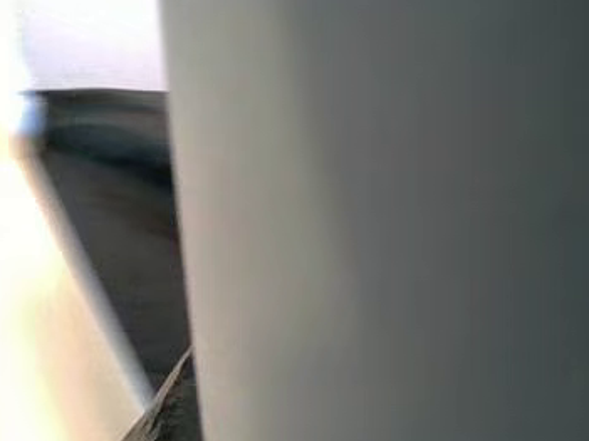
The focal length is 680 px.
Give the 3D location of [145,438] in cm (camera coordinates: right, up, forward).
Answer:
(-1.5, -2.2, 7.0)

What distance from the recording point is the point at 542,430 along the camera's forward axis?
0.052 m

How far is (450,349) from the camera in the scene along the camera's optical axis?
0.052m

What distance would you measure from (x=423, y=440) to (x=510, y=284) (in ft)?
0.050

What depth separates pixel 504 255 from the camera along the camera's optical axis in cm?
4.9

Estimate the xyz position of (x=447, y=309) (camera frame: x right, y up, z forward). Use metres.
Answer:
(0.012, -0.007, 0.051)

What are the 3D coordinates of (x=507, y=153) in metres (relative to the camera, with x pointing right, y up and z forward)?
(0.015, 0.005, 0.048)

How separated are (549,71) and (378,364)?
26 mm

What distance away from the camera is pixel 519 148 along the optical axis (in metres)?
0.047

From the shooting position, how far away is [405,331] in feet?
0.173

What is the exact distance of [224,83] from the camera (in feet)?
0.192

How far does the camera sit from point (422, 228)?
0.165 feet

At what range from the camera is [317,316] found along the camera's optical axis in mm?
56

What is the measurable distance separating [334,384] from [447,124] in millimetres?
23

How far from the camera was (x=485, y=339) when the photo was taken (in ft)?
0.168
